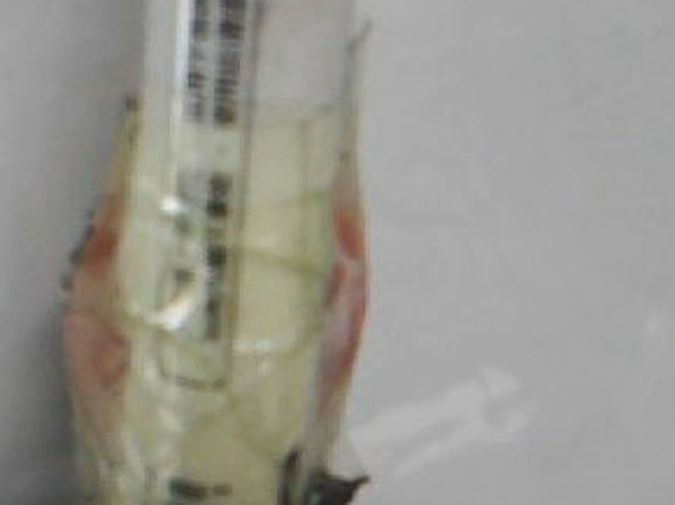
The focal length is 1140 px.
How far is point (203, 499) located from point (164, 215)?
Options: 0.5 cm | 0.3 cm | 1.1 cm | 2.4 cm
2.4 cm
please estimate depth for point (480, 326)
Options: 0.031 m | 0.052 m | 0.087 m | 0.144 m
0.144 m
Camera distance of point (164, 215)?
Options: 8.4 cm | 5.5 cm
8.4 cm
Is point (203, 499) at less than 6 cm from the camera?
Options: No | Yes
No
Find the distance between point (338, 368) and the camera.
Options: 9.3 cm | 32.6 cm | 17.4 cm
9.3 cm
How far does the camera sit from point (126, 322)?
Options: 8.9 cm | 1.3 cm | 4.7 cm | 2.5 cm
8.9 cm
